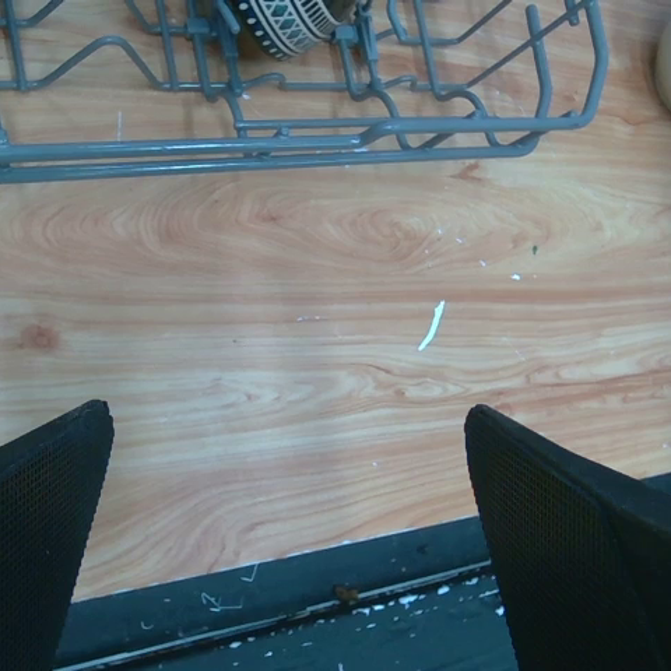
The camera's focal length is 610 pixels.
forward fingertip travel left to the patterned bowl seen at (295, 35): 19 cm
